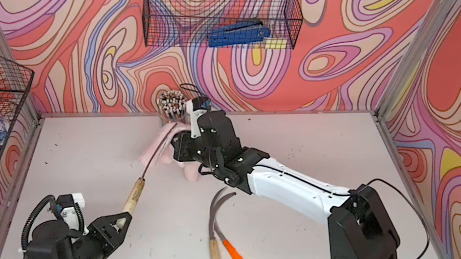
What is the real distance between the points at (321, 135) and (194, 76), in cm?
45.2
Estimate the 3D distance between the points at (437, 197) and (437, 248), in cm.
13.8
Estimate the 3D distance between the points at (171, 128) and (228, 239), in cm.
32.1
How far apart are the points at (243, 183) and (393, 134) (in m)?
0.798
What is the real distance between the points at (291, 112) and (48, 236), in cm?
93.2
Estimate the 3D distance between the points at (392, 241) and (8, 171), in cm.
103.0
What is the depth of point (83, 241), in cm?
66.1
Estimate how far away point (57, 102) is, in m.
1.228
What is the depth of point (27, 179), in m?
1.063
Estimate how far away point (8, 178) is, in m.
1.105
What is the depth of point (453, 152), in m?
0.925
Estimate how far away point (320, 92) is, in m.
1.210
